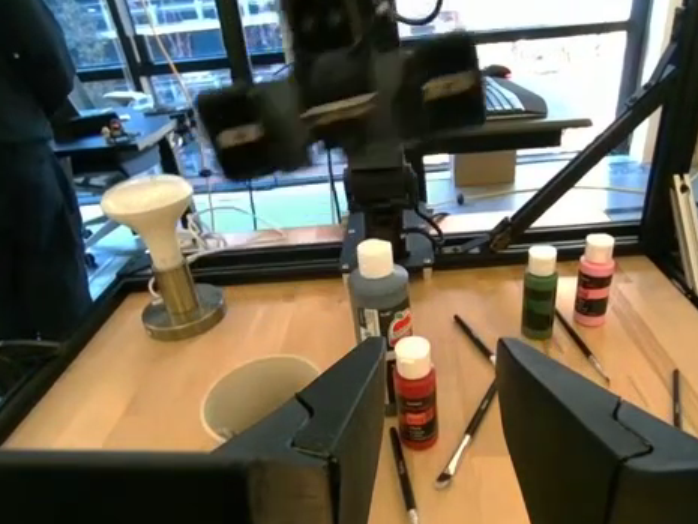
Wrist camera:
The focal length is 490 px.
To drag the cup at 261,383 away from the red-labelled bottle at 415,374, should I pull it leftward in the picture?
yes
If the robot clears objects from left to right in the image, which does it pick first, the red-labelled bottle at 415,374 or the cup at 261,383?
the cup
